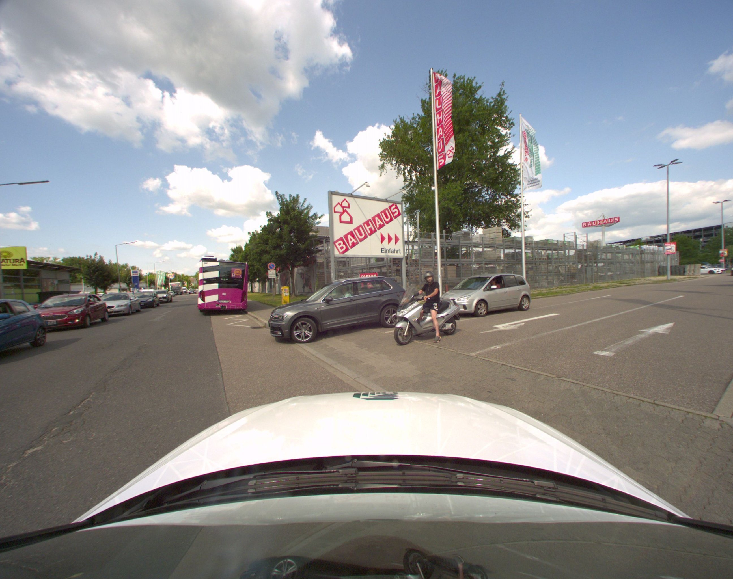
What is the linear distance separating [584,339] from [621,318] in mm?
3610

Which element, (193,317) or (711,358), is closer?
(711,358)

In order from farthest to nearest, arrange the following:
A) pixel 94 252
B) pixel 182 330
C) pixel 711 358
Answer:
pixel 94 252 → pixel 182 330 → pixel 711 358

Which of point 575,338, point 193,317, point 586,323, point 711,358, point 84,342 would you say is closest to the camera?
point 711,358

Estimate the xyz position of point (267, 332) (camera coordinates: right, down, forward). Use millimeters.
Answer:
(-3574, 1496, 9384)

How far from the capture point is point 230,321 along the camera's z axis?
12.7m

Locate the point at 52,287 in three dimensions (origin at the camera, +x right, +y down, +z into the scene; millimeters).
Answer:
(-38696, 14, 33278)

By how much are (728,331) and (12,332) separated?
16.8m

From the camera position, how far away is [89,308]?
12430 mm

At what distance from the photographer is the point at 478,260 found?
20026 mm

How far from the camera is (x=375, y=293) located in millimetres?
8469

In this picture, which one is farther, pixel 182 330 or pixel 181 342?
pixel 182 330

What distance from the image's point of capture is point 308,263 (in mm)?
27492

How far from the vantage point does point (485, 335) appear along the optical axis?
22.0 feet

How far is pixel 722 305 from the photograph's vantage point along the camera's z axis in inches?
380

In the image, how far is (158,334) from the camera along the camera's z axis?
9183mm

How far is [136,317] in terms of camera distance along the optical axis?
15.4 metres

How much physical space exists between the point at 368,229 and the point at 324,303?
668 cm

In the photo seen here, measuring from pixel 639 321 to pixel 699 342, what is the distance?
103 inches

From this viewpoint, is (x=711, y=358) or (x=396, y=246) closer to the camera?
(x=711, y=358)

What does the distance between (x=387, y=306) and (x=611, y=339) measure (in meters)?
5.34

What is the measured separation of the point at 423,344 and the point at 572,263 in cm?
2938

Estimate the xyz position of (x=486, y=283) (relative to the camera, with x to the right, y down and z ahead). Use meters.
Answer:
(4.37, -0.18, 10.45)
